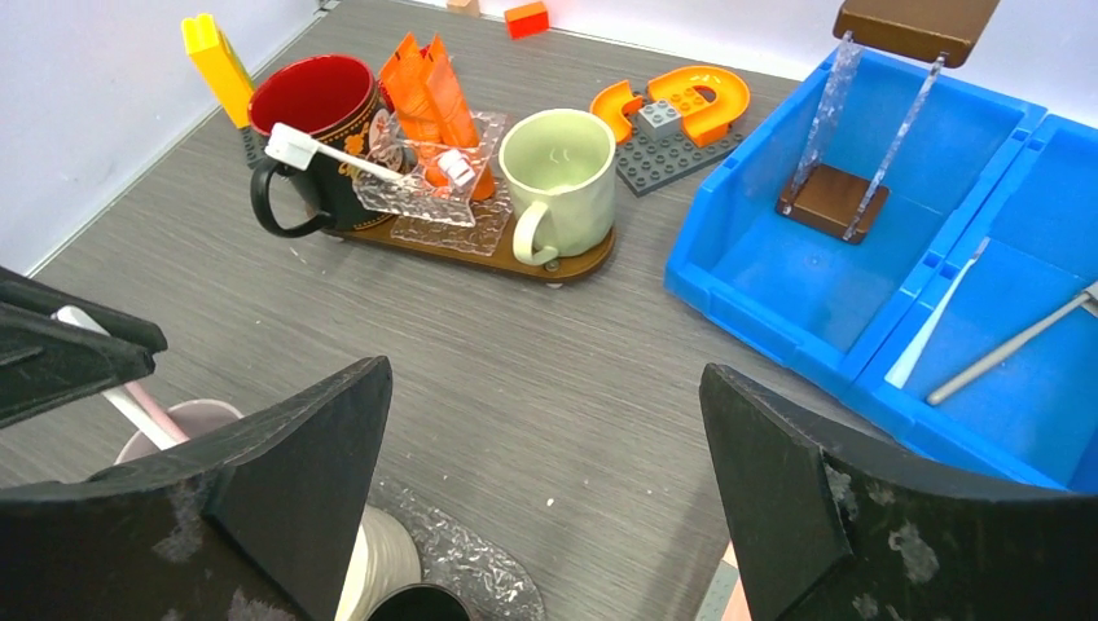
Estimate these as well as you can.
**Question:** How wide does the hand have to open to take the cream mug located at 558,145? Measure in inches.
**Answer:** 3.0

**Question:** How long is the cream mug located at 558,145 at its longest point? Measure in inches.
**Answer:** 4.5

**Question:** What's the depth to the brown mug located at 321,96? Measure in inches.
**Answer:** 19.5

